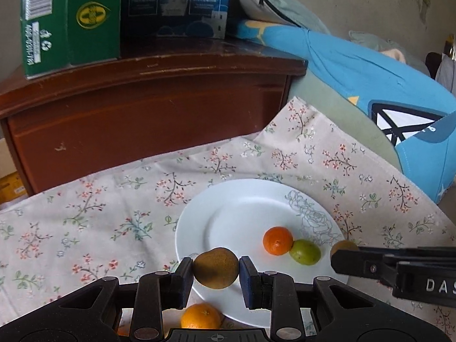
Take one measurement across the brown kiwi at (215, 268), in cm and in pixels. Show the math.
Actual size ~ 2.6 cm
Edge pixels: (215, 248), (215, 289)
Size in the image = 289 - 248 = 41 px
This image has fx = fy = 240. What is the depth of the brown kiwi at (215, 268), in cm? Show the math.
Distance = focal length * actual size / size in the image = 240 * 2.6 / 41 = 15.2 cm
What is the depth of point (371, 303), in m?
0.068
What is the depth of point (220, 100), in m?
0.345
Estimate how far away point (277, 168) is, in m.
0.391
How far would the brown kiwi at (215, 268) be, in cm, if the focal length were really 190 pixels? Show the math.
Distance = focal length * actual size / size in the image = 190 * 2.6 / 41 = 12.0 cm
